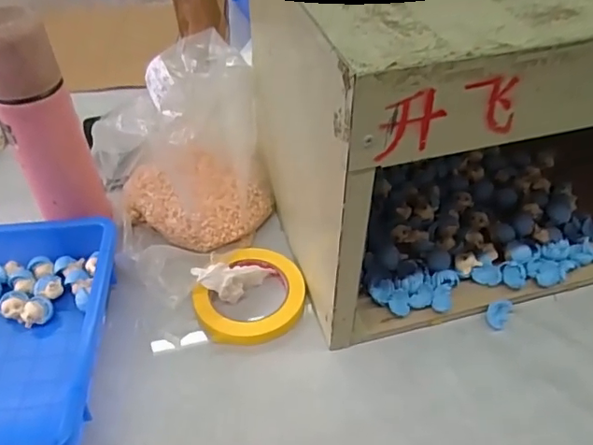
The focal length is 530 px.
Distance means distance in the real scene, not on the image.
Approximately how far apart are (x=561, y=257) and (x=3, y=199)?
0.689 metres

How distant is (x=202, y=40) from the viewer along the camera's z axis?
648 millimetres

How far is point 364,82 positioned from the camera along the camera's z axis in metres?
0.306

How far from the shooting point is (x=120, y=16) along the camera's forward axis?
0.908 metres

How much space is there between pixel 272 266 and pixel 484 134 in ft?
0.869

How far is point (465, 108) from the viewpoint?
0.342 metres

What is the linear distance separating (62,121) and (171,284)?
182 mm

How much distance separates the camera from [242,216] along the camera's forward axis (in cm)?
57.8

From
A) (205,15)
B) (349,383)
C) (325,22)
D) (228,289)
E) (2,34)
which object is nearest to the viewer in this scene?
(325,22)

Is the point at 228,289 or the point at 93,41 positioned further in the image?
the point at 93,41

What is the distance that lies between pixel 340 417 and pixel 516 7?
336mm

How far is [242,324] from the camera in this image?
1.630ft

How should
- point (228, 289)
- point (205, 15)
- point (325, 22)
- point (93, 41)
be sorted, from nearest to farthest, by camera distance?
point (325, 22) → point (228, 289) → point (205, 15) → point (93, 41)

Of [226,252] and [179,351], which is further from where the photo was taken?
[226,252]

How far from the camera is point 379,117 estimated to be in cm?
32.5

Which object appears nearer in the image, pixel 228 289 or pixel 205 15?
pixel 228 289

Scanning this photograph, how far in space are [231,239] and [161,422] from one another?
0.666ft

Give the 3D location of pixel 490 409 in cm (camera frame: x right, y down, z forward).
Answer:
(16.3, 15.8, 45.0)

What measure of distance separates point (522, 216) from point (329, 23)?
0.337 metres

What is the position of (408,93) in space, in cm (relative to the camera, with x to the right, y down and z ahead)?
(6.7, -7.8, 31.9)

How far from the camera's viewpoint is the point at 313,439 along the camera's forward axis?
0.429 metres

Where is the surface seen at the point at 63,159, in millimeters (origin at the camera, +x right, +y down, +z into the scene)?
(-222, -60, 497)

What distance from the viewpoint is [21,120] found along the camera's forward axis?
456 millimetres
